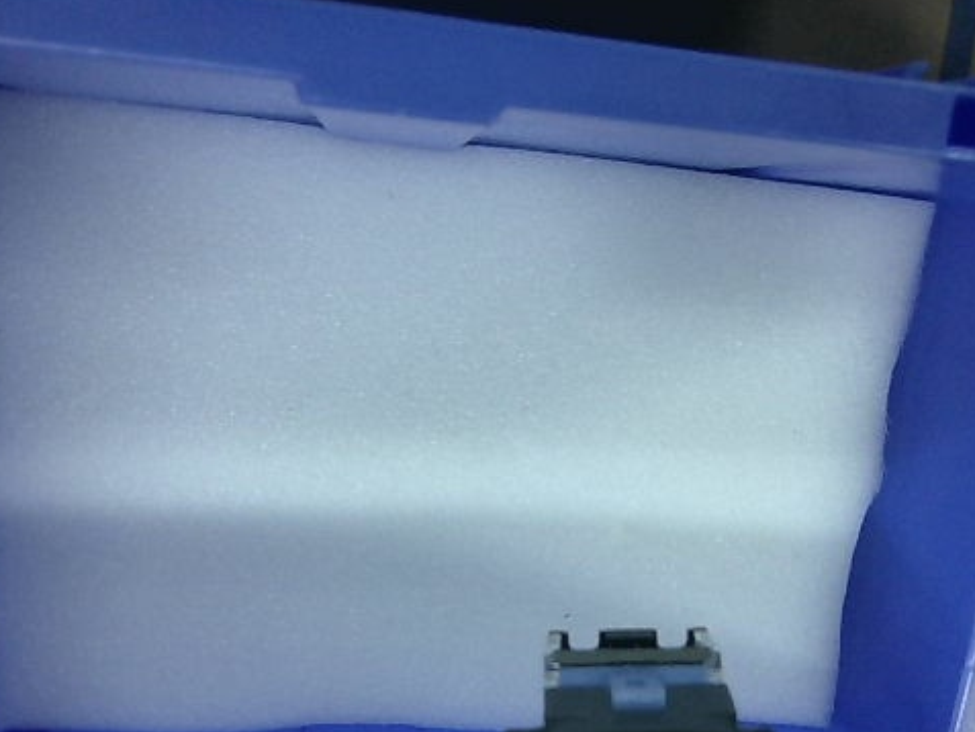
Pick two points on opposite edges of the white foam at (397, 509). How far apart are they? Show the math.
Real span ≈ 16.6 cm
Opposite edges: (374, 717), (438, 152)
Span in pixels = √((438 − 374)² + (717 − 152)²) = 569 px
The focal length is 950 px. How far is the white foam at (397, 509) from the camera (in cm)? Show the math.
Depth = focal length × real span ÷ span in pixels = 950 × 16.6 ÷ 569 = 27.7 cm
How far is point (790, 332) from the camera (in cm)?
28.0
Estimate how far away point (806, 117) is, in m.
0.152
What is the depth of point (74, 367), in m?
0.247
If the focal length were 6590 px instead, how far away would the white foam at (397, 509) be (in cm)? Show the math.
Depth = focal length × real span ÷ span in pixels = 6590 × 16.6 ÷ 569 = 192.3 cm
